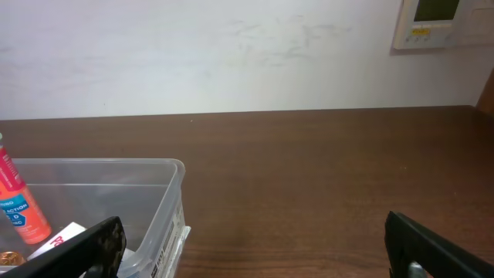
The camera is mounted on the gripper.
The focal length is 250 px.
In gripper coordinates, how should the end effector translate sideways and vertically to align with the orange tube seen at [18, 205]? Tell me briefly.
You'd move 25.2 centimeters to the left and 11.1 centimeters down.
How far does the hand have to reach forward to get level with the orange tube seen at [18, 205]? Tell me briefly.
14.6 centimeters or so.
